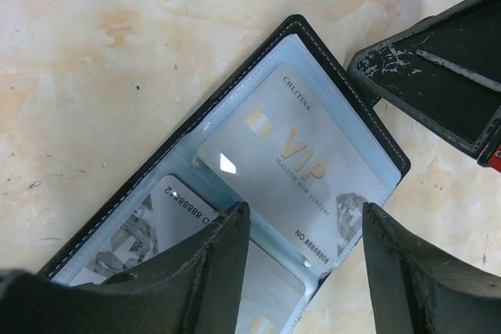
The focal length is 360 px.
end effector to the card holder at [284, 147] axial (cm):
2.4
